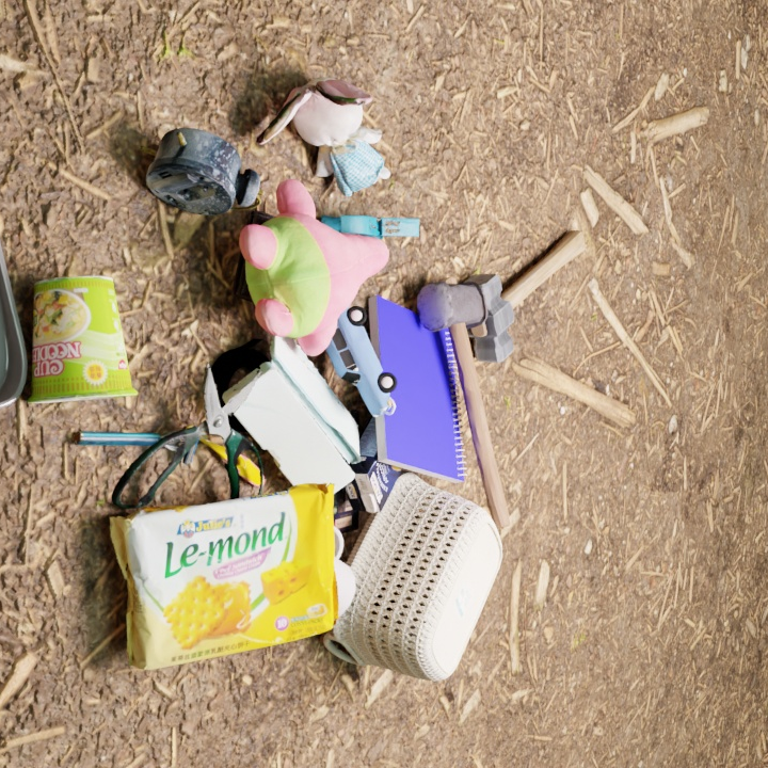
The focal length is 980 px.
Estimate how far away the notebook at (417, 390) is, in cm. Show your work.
Edges: (408, 308), (421, 473)
True size ≈ 20.9 cm
Size in the image = √((421 - 408)² + (473 - 308)²) = 166 px
Distance = focal length · true size / size in the image = 980 · 20.9 / 166 = 123.4 cm
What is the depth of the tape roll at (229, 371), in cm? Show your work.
Edges: (260, 338), (234, 430)
True size ≈ 10.4 cm
Size in the image = √((260 - 234)² + (430 - 338)²) = 96 px
Distance = focal length · true size / size in the image = 980 · 10.4 / 96 = 106.2 cm
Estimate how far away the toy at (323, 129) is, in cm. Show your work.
Edges: (280, 108), (390, 174)
True size ≈ 14.4 cm
Size in the image = √((390 - 280)² + (174 - 108)²) = 128 px
Distance = focal length · true size / size in the image = 980 · 14.4 / 128 = 110.2 cm
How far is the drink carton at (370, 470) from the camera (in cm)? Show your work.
Edges: (374, 419), (350, 500)
True size ≈ 10.4 cm
Size in the image = √((374 - 350)² + (500 - 419)²) = 84 px
Distance = focal length · true size / size in the image = 980 · 10.4 / 84 = 121.3 cm
